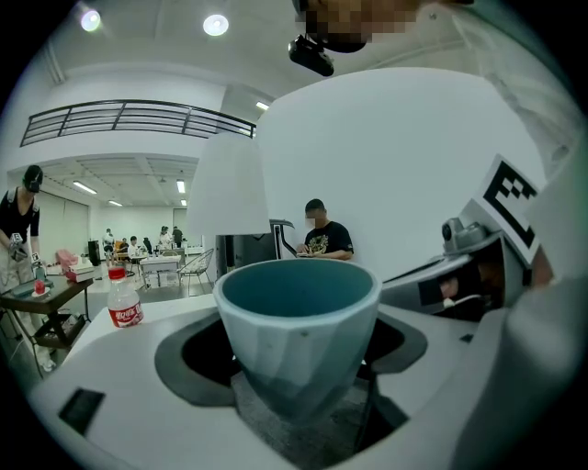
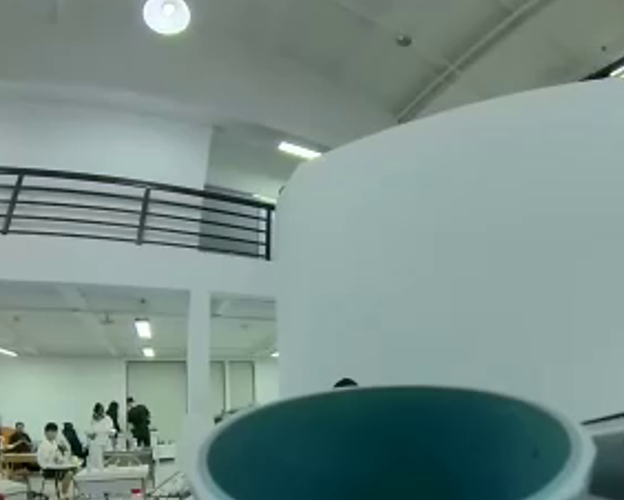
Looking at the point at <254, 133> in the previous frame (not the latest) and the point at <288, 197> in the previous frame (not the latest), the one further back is the point at <254, 133> in the previous frame (not the latest).
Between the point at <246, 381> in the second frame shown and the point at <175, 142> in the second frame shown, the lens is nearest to the point at <175, 142> in the second frame shown.
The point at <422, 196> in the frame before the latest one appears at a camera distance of 0.79 metres.
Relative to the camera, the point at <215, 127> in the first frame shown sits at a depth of 2.29 metres.
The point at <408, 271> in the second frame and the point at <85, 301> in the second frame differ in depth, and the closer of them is the point at <408, 271> in the second frame.
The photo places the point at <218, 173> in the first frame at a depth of 0.17 metres.
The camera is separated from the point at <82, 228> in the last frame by 3.55 metres.
